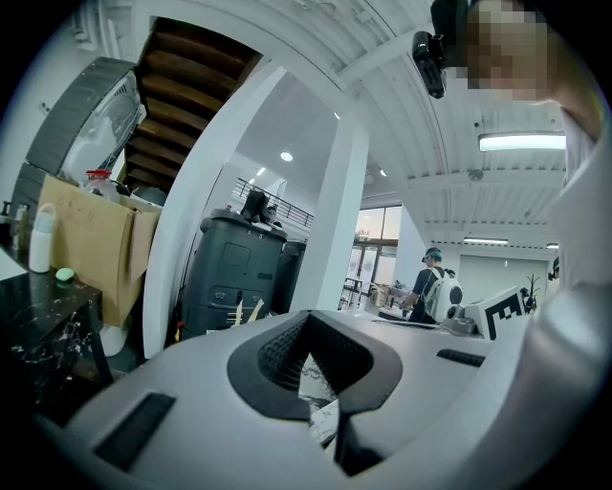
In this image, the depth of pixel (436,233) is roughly 146 in.
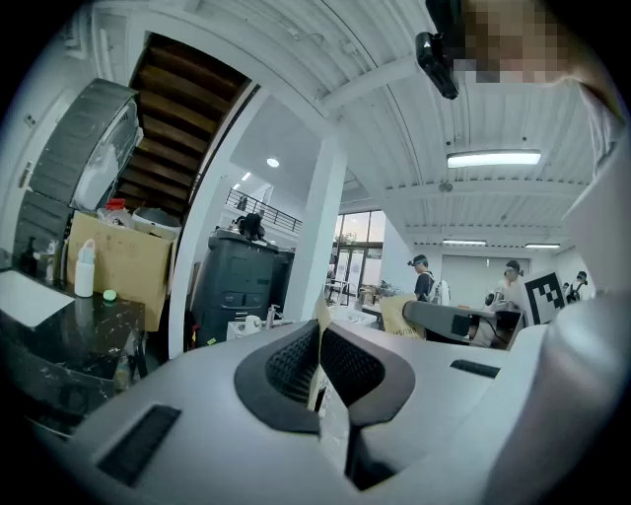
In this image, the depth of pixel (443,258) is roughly 181 in.
